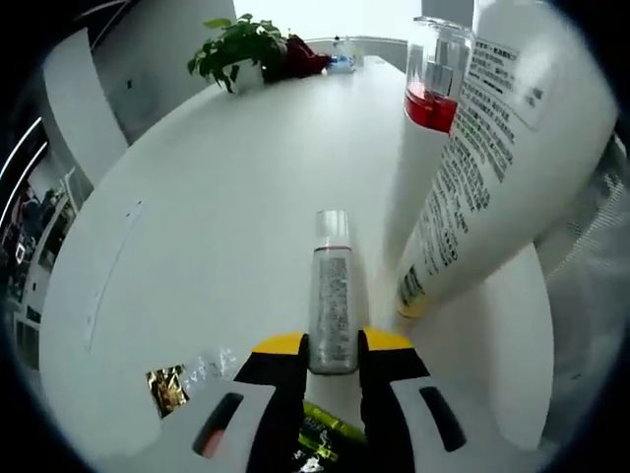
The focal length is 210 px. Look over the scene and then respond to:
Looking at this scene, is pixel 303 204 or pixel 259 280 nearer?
pixel 259 280

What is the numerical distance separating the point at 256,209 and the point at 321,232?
114 mm

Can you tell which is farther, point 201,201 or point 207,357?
point 201,201

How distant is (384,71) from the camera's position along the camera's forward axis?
25.18 inches

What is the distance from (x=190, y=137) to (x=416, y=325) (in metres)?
0.567

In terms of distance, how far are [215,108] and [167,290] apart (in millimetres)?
608

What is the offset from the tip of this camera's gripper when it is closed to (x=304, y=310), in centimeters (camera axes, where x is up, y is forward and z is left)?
(-0.6, 2.8, 0.9)

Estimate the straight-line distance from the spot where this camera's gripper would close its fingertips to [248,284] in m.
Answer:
0.074

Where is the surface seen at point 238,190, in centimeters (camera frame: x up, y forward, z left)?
(5.7, 24.2, 10.0)

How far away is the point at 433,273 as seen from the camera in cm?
6.8

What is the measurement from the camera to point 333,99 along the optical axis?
411mm

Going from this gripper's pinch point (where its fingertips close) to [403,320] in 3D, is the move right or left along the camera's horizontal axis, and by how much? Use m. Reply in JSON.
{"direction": "right", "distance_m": 0.065}

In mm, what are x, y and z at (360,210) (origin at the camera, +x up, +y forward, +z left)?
(26, 203, -41)

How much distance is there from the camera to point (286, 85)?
556mm

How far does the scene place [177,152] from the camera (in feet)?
1.186

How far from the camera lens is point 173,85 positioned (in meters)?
1.513

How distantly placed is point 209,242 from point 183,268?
0.040 metres

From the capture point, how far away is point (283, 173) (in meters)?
0.250

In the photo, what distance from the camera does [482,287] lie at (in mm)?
141

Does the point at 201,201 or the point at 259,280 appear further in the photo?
the point at 201,201

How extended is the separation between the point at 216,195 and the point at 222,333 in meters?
0.174

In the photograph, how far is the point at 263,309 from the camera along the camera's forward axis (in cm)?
15.5

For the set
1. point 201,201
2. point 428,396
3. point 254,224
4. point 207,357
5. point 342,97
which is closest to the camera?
point 428,396

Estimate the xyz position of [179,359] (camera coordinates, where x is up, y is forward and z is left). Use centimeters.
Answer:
(-10.8, 12.9, 12.3)

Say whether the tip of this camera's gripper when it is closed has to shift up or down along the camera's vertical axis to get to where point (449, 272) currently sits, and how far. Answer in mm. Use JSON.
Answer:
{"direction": "up", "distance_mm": 38}

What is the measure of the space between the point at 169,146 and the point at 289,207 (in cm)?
45.3

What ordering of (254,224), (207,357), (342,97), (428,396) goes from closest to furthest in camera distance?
1. (428,396)
2. (207,357)
3. (254,224)
4. (342,97)
